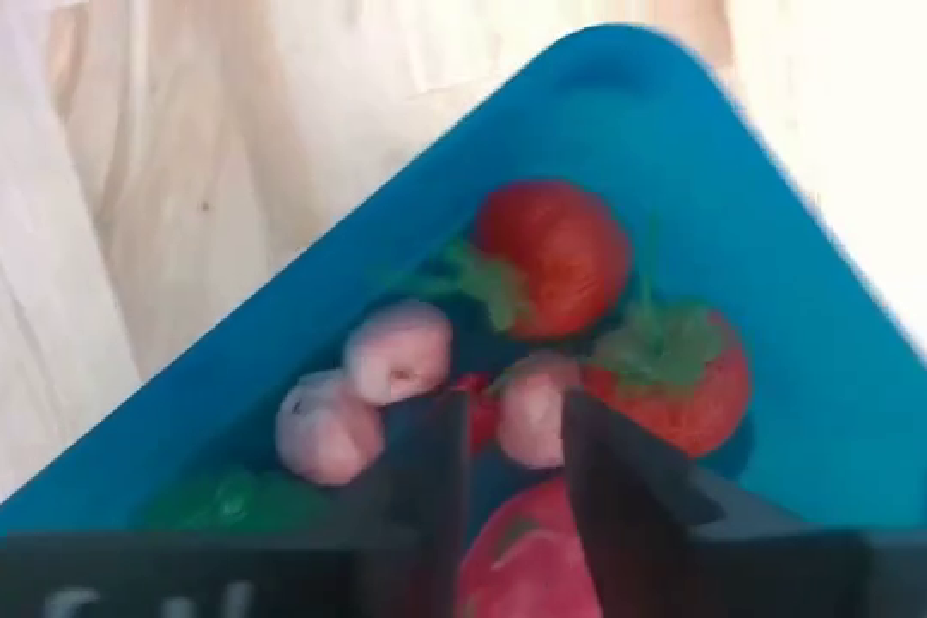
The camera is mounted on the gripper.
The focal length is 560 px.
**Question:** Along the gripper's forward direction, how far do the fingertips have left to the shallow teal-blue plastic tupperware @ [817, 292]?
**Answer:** About 5.6 centimeters

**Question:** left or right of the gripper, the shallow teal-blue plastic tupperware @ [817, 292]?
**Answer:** Right

